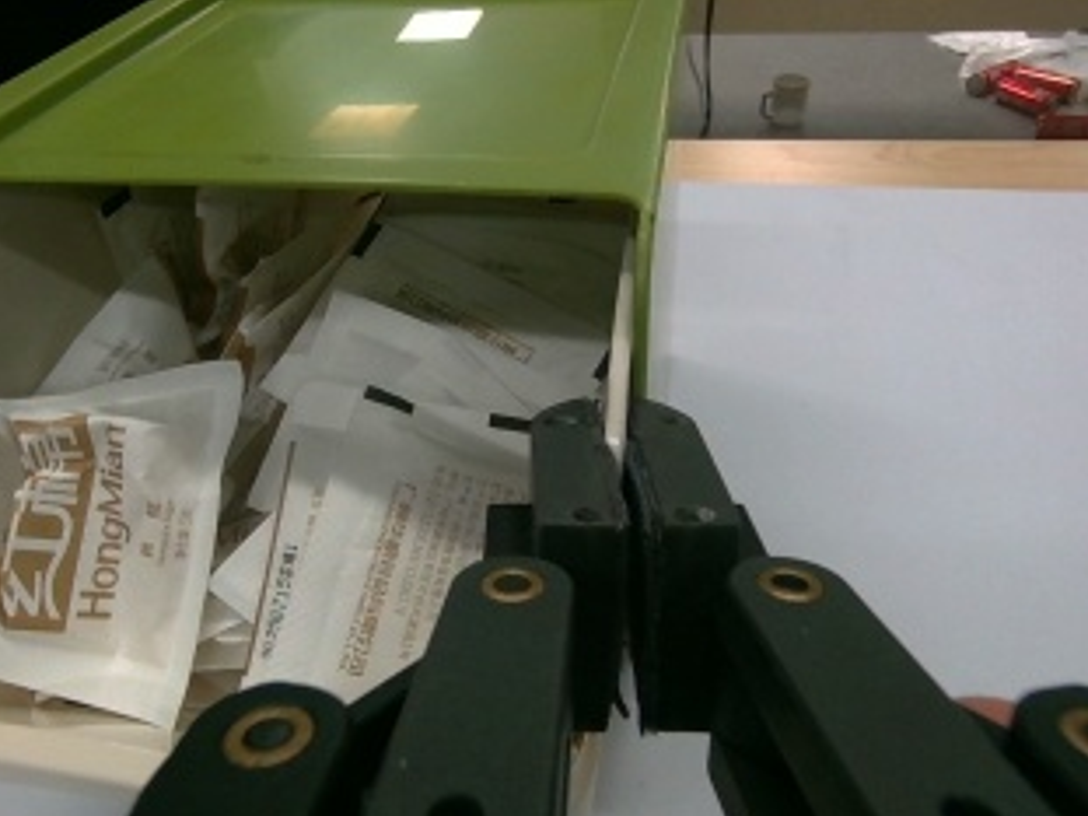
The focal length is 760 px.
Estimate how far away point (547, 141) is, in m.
0.113
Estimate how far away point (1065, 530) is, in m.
0.210
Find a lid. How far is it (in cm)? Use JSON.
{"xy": [498, 92], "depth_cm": 12.8}
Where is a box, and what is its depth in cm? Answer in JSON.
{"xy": [253, 92], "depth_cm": 14.5}
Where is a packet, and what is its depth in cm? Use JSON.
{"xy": [68, 618], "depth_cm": 13.5}
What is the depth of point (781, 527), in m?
0.218
